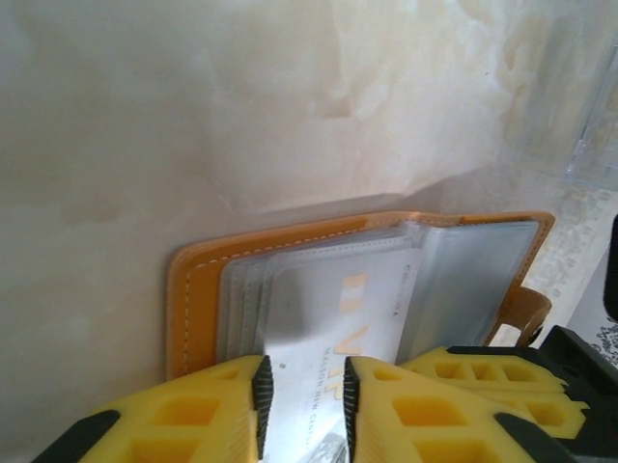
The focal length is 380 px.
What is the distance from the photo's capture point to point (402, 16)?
0.300 ft

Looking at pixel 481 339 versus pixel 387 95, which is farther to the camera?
pixel 481 339

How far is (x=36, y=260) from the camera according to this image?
2.35 inches

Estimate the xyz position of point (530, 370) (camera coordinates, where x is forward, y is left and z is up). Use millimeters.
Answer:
(134, -81, -49)

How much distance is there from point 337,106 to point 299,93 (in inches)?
0.48

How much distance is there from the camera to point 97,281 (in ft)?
0.222

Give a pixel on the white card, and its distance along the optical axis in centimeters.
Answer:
(328, 319), 10.1 centimeters

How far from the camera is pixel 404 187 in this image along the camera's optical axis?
0.401 feet

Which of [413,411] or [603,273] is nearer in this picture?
[413,411]

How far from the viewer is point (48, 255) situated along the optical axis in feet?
0.199

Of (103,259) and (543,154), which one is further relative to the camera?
(543,154)

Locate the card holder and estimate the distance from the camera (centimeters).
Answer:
(183, 290), 7.9 centimeters

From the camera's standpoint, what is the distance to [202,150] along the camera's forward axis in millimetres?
71

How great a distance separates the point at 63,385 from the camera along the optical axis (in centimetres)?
7.1

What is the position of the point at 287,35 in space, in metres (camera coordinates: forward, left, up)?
(0.073, 0.003, 0.039)

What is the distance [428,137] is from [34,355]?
11.5cm

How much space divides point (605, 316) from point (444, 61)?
27.17 inches

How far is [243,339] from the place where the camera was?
8.9 centimetres

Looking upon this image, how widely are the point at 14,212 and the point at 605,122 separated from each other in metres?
0.297
